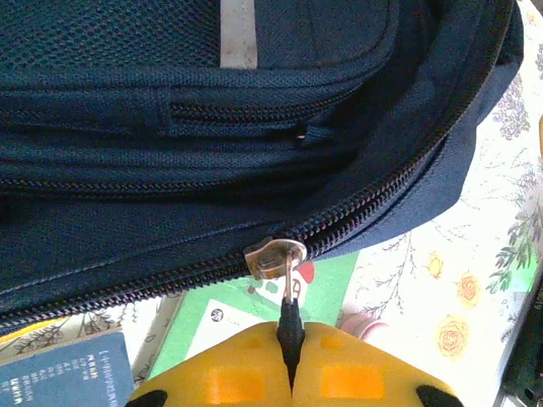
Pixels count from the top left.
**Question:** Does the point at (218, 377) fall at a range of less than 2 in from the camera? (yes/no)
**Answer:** no

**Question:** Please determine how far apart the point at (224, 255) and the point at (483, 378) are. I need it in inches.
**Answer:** 11.5

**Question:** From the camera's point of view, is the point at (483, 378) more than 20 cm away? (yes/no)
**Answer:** yes

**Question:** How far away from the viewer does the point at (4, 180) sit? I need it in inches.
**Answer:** 3.8

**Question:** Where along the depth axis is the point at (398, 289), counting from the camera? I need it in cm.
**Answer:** 27.5

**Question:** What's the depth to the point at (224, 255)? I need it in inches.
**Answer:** 3.6

